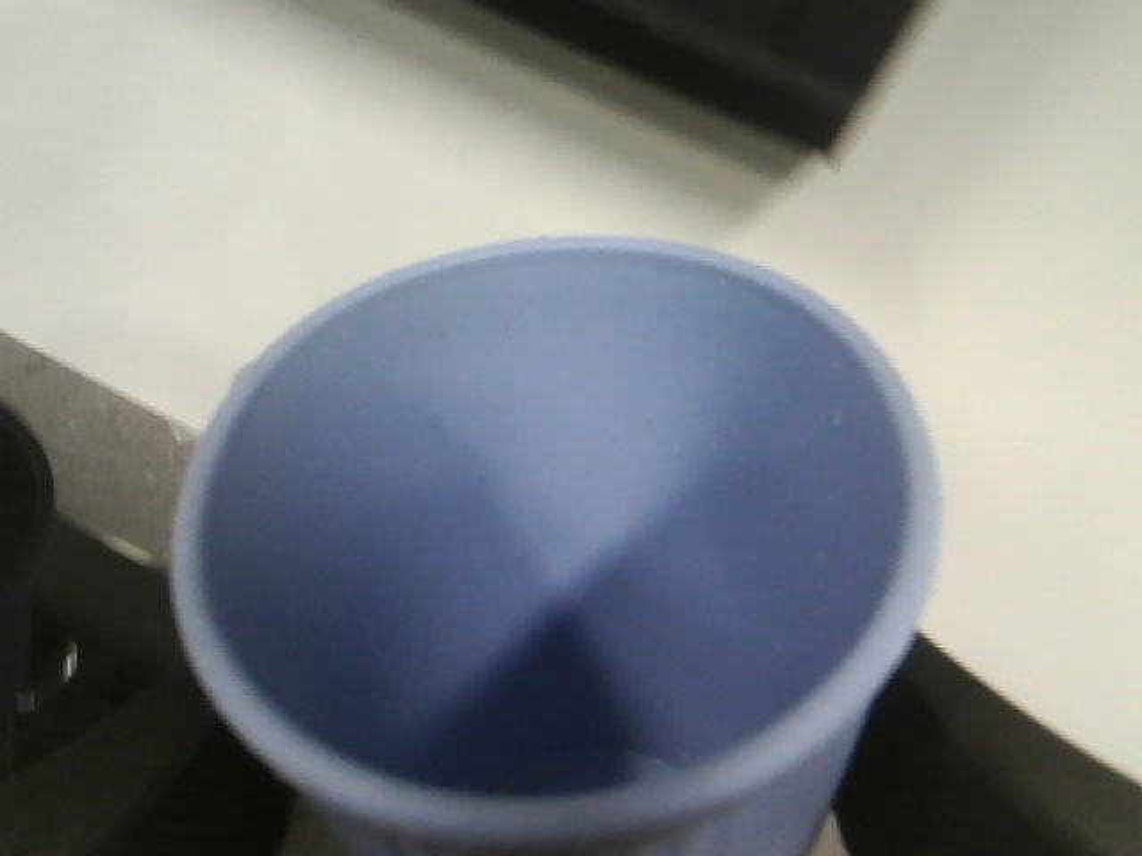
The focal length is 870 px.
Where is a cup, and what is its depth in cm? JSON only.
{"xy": [557, 526], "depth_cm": 14.0}
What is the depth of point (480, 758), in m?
0.146
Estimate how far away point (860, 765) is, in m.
0.101
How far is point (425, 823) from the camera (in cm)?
6.0
